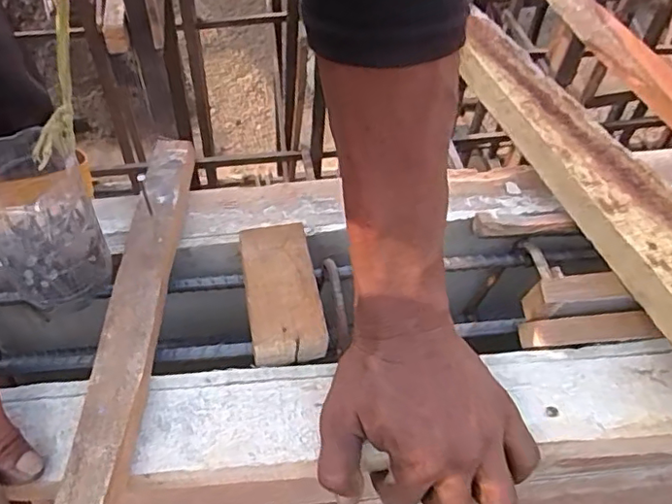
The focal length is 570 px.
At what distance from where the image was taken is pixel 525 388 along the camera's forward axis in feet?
1.27

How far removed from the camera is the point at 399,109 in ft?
0.97

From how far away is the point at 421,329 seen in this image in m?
0.34

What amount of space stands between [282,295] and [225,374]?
66 mm

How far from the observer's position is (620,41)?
3.645ft

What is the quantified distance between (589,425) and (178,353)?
0.27 metres

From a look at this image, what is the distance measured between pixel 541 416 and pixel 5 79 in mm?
467

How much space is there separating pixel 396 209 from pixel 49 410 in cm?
25.5

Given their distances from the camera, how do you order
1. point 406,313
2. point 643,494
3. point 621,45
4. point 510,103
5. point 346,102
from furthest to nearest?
point 621,45
point 643,494
point 510,103
point 406,313
point 346,102

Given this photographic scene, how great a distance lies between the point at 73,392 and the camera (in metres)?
0.36

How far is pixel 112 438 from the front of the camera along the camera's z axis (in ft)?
1.07

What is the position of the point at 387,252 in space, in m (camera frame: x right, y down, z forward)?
(0.028, 0.000, 0.330)

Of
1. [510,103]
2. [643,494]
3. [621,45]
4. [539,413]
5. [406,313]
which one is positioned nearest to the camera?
[406,313]

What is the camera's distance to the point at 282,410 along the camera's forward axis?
36.4 cm

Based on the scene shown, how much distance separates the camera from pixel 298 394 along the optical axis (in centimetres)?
37.1

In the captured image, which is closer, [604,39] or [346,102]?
[346,102]

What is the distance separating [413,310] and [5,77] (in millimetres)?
368

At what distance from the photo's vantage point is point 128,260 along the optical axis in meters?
0.40

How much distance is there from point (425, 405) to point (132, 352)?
0.19 metres

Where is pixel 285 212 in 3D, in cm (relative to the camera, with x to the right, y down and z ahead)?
(-4.2, -3.2, 46.8)

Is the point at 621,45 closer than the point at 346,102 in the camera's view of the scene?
No

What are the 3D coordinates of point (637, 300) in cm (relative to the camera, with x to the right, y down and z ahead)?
(19.2, 3.2, 39.2)
